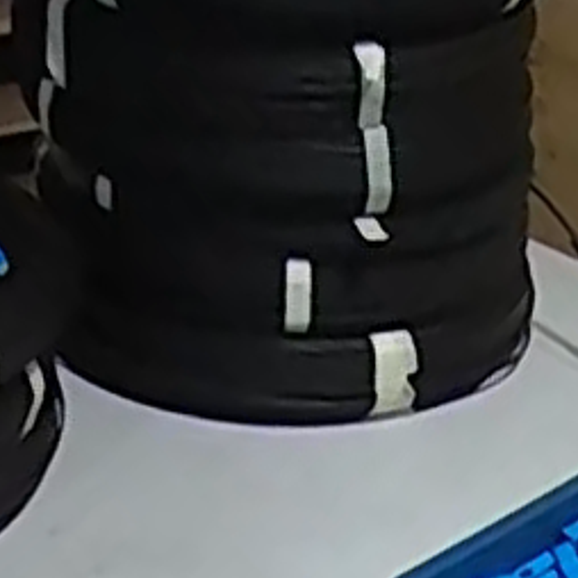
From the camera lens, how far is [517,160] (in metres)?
0.79

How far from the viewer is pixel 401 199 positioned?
28.62 inches

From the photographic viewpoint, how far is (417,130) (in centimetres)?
71.4

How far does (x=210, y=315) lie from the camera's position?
734 mm

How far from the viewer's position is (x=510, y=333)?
83.2cm

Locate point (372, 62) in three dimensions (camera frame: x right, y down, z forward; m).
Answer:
(0.041, -0.111, 0.680)

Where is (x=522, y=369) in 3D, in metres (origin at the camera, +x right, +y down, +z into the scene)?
(0.140, 0.048, 0.832)

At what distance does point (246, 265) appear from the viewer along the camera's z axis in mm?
734

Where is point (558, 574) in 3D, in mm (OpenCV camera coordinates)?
(122, 129, 630)

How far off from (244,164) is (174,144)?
4.6 cm

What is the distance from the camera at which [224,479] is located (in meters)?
0.70

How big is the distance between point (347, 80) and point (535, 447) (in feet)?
0.77

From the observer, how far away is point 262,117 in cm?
71.5

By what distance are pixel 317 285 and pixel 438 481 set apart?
0.12 metres

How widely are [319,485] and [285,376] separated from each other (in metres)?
0.07

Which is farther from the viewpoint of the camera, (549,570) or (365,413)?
(365,413)

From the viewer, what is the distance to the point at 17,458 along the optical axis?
649 millimetres

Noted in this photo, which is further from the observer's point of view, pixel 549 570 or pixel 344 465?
pixel 344 465

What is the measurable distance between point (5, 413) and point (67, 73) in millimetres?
208

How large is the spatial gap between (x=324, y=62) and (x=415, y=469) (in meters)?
0.22
